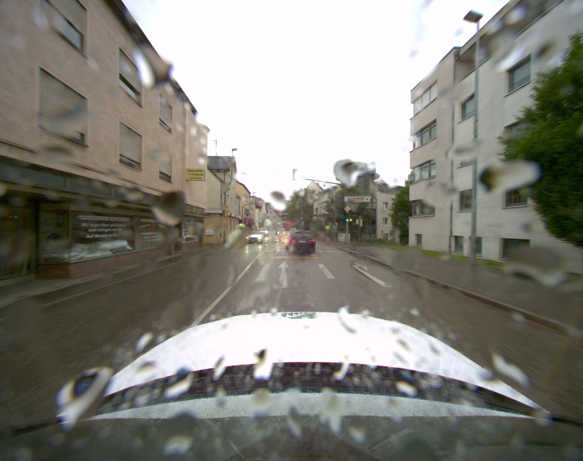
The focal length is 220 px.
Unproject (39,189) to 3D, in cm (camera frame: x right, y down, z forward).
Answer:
(-584, -89, 498)

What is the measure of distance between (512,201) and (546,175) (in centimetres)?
621

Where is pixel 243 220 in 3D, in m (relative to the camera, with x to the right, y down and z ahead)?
(-9.91, -1.63, 41.66)

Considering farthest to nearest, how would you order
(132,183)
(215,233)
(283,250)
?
(215,233)
(283,250)
(132,183)

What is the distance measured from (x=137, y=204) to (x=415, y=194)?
1965 centimetres

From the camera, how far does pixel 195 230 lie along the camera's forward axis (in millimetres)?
16516

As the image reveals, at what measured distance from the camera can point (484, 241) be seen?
41.3 feet

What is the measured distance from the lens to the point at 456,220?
1456cm

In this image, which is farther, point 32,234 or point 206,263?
point 206,263

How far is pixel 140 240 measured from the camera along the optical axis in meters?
10.8

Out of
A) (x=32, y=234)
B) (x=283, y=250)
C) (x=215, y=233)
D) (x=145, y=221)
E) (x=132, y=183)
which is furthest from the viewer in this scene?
(x=215, y=233)

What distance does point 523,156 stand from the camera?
7185mm

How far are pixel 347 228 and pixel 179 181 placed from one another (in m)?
30.0

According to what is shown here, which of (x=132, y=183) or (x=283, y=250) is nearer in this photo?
(x=132, y=183)

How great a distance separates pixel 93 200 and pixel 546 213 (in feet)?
45.5

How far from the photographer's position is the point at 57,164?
5.62 meters

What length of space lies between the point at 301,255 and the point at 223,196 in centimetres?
1477

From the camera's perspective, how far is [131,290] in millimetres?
5670

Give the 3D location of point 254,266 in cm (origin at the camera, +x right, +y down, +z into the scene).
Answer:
(-171, 154, 914)

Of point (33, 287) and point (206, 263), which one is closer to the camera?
point (33, 287)

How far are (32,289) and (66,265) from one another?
4.01 feet

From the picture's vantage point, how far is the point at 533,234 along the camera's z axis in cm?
1024

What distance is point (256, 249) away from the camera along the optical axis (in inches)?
681
